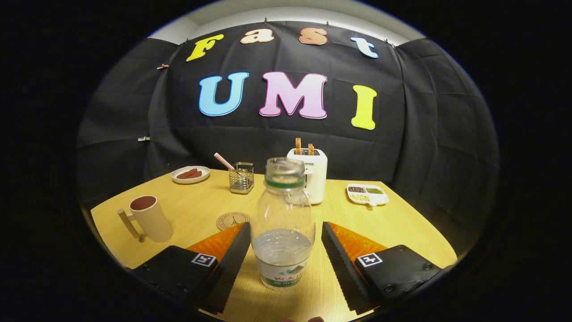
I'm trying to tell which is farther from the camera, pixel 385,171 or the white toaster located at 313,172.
pixel 385,171

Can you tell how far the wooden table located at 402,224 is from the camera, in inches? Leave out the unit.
11.3

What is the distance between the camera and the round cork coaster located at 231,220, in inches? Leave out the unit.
12.7

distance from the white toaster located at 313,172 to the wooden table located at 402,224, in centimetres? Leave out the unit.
31.8

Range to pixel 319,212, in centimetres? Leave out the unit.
39.2

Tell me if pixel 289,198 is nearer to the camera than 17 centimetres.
yep

